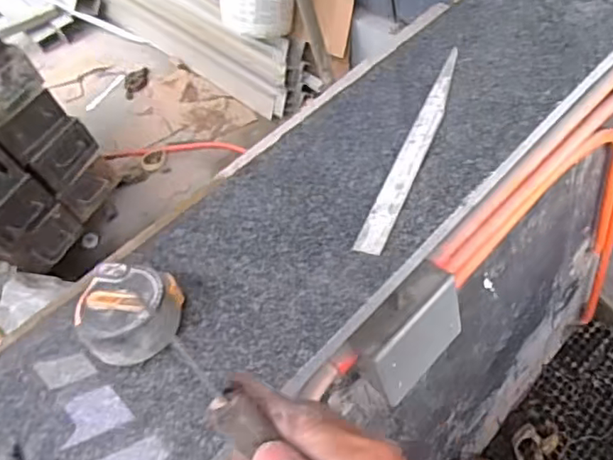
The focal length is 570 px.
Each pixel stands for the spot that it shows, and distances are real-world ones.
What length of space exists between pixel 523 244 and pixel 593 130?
8.23 inches

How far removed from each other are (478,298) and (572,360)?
823mm

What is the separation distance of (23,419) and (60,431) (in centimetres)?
3.0

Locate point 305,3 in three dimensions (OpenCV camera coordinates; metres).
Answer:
(0.006, -0.783, 1.964)

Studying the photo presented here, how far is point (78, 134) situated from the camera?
2094 millimetres

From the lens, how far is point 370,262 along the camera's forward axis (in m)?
0.482

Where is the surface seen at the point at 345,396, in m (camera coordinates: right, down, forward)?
(0.048, 0.188, 0.655)

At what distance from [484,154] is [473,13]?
24.2 cm

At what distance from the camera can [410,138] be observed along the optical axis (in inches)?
21.79

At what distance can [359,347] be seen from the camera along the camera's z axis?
0.545 m

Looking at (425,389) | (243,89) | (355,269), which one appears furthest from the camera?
(243,89)

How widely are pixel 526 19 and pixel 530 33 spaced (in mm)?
27

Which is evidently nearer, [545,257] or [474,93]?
[474,93]

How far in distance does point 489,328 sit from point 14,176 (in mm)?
1624

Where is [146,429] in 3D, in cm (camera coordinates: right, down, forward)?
(-11.0, 14.3, 44.9)

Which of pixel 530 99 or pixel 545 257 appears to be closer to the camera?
pixel 530 99

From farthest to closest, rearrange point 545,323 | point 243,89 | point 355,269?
point 243,89 → point 545,323 → point 355,269

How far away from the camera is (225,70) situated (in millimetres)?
2660

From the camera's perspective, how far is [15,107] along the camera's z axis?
1931mm

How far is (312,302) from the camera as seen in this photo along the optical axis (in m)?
0.474

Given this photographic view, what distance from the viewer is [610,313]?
4.777ft

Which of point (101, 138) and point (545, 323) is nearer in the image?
point (545, 323)

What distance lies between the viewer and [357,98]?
60.8 centimetres
